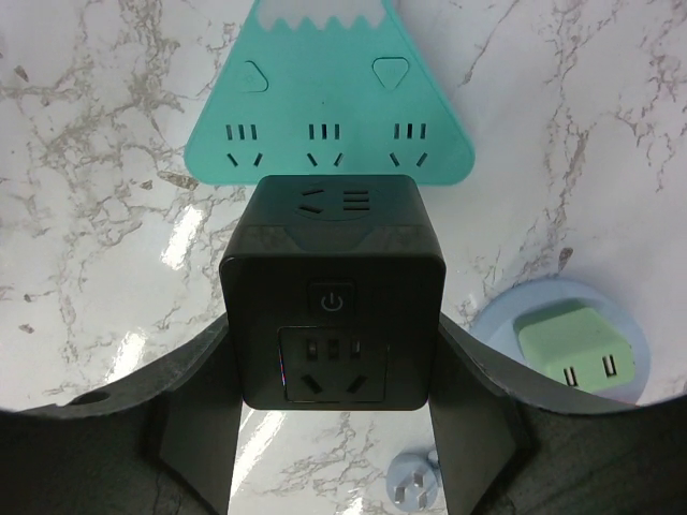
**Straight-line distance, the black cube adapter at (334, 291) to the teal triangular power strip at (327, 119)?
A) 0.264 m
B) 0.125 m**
B

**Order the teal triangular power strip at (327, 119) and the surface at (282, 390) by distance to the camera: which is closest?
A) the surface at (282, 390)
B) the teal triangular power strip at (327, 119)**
A

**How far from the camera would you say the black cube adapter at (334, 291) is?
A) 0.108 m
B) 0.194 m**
A

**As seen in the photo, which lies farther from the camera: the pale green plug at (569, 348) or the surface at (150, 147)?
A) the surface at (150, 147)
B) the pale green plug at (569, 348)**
A

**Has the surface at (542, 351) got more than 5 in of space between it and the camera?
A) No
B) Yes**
B

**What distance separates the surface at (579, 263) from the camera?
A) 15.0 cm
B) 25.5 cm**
B

